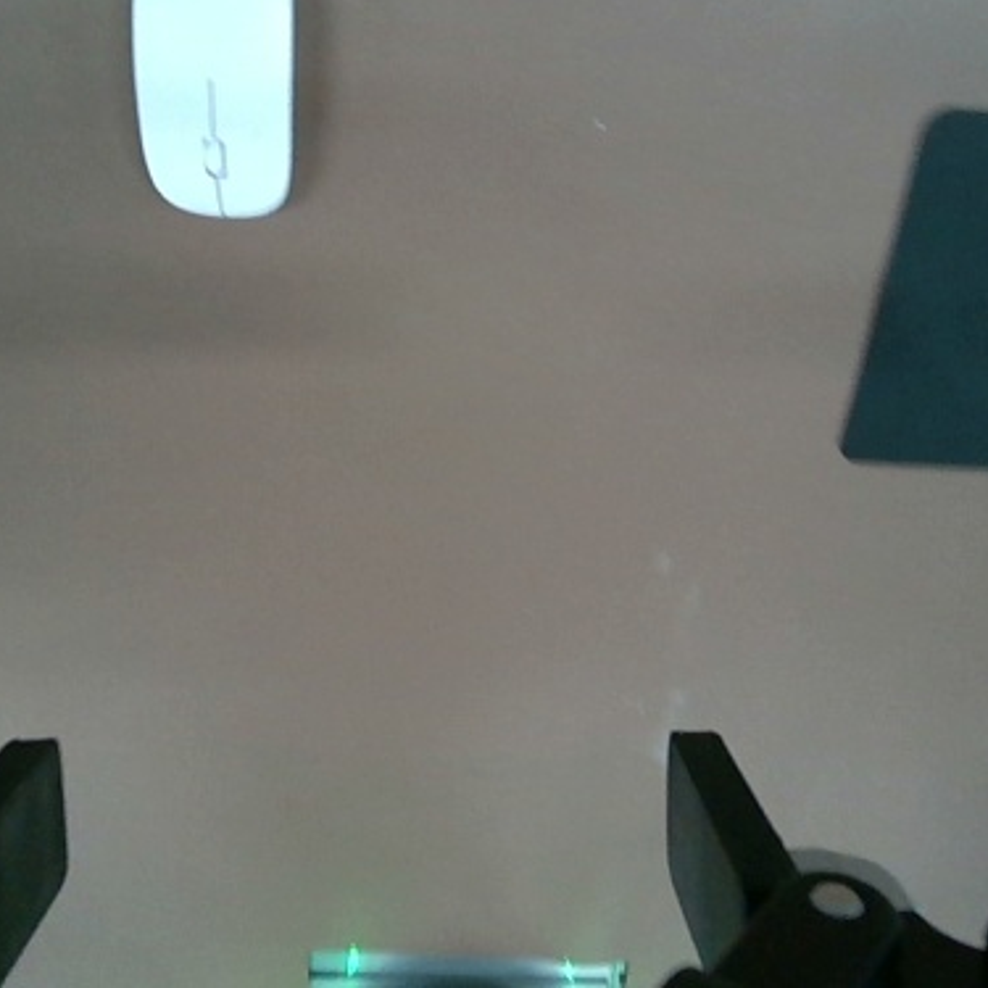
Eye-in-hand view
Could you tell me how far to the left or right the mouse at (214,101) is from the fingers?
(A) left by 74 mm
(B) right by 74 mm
(A) left by 74 mm
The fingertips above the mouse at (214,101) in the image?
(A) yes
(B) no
(B) no
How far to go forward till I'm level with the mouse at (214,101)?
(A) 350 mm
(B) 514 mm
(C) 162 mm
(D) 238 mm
(D) 238 mm
